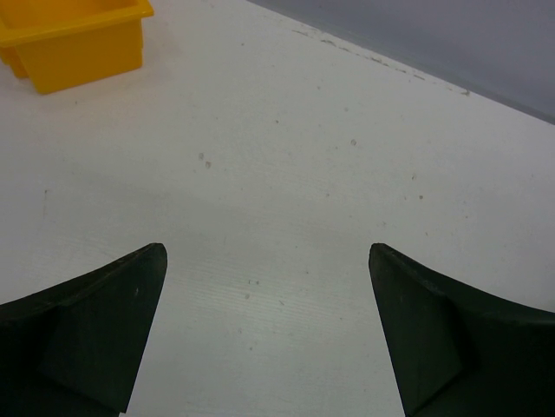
From the camera's point of view, how much farther is point (x=307, y=294) than point (x=153, y=364) (millimeters)? Roughly is fine.
=> 61
What's the camera depth reading for point (x=510, y=63) (millimeters)? Roughly is fine.
=> 519
How far away does the yellow bin at (x=74, y=43) sit from the point where this was shot (millimeters)? Roughly is fine.
=> 291
How far off is point (x=532, y=214) from whoever took this picture (millimeters)? Roughly is fine.
=> 481
How far does point (x=171, y=322) lie from the point of view of this shot (millimeters)? Roughly is fine.
=> 291
Depth reading at point (x=9, y=158) (millimeters)? Roughly is fine.
=> 293
Please determine how far apart the yellow bin at (x=74, y=43) and point (x=153, y=364) are. (Unit: millimeters) Roughly is fine.
=> 282
